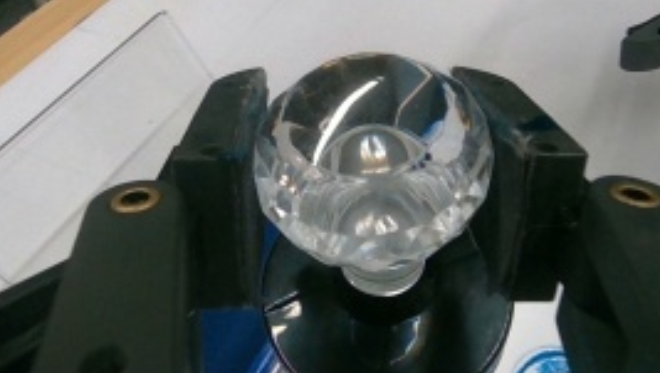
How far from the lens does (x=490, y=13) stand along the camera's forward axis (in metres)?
0.375

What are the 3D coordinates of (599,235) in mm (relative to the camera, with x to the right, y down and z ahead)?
(36, 7, 72)

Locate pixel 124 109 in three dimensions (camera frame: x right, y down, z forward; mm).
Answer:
(-99, -37, 257)

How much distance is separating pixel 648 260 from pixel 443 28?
0.333 m

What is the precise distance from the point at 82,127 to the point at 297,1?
23.0cm

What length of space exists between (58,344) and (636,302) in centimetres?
6.2

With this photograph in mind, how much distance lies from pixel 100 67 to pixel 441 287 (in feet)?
0.659

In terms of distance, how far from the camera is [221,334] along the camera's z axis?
23.5 cm

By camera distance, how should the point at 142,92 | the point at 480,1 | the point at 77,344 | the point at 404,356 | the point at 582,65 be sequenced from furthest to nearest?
the point at 480,1
the point at 582,65
the point at 142,92
the point at 404,356
the point at 77,344

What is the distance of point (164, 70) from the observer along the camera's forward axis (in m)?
0.269

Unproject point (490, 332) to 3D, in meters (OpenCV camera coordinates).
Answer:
(0.030, 0.027, 0.101)

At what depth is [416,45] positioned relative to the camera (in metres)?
0.363

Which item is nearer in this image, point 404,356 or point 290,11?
point 404,356

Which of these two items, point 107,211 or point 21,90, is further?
point 21,90

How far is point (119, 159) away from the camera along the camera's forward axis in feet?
0.850

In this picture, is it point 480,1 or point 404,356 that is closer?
point 404,356

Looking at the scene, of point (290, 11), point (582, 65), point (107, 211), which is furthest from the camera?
point (290, 11)

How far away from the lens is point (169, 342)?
2.16 inches

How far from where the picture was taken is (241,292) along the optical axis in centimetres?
8.8

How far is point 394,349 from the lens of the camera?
0.102 metres

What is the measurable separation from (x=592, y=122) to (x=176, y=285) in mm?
294

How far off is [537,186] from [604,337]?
0.022 meters

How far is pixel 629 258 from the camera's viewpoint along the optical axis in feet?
0.211
